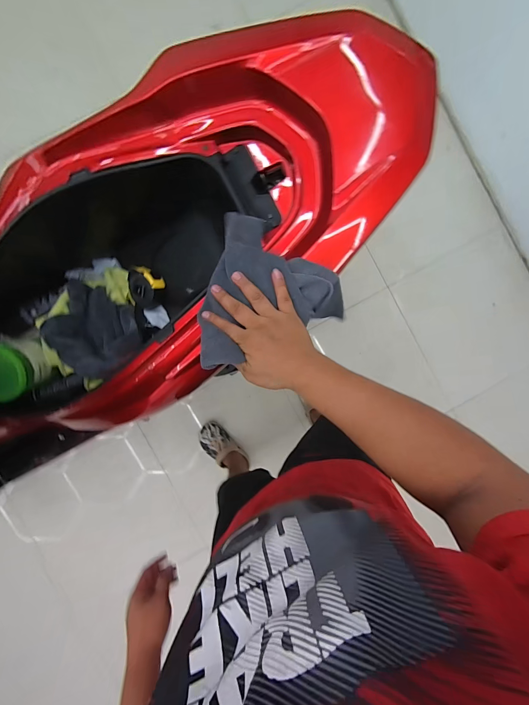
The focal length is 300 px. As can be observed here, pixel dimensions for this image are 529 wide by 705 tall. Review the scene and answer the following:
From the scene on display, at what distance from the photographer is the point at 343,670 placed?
0.495 feet

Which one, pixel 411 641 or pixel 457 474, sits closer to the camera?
pixel 411 641

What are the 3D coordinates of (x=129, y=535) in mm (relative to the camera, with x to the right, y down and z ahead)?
(-554, 755, 1235)

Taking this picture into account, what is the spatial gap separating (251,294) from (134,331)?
0.329 metres

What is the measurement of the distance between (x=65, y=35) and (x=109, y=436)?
1.582 metres

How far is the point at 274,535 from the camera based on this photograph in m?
0.284

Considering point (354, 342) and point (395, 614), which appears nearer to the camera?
point (395, 614)

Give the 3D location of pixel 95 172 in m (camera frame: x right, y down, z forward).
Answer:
(-0.254, -0.269, 0.449)

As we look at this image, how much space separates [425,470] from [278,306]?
24.6 centimetres

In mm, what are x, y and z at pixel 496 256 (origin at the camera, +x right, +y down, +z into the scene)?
(983, -406, 1271)

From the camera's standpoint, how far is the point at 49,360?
67.6 centimetres

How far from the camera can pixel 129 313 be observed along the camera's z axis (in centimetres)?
61.9

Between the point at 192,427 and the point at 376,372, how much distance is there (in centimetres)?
79.6

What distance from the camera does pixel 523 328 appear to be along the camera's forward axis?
1313 millimetres

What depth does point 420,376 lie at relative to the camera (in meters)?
1.208

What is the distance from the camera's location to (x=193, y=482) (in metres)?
1.192

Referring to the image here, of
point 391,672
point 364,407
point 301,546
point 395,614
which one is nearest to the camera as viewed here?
point 391,672

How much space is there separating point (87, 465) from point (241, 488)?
2.316ft

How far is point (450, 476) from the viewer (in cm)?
26.9

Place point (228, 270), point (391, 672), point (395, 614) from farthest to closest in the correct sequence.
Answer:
point (228, 270) → point (395, 614) → point (391, 672)

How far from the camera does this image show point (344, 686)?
146 millimetres

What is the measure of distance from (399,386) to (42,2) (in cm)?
204.6

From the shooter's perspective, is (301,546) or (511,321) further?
(511,321)
